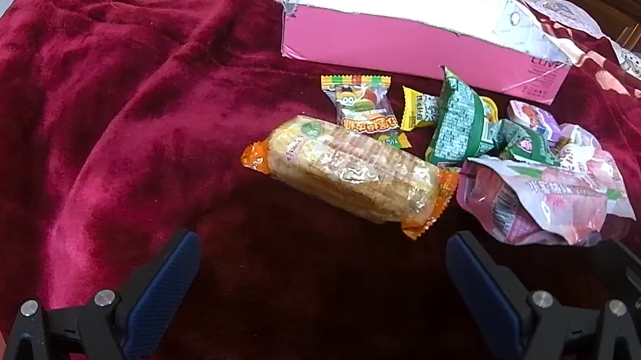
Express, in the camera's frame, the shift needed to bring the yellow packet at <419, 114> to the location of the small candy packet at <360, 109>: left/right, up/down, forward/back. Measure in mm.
left by 45 mm, up by 1 mm, back by 15 mm
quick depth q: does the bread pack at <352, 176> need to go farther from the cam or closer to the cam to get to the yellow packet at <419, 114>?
farther
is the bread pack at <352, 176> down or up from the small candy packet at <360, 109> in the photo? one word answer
down
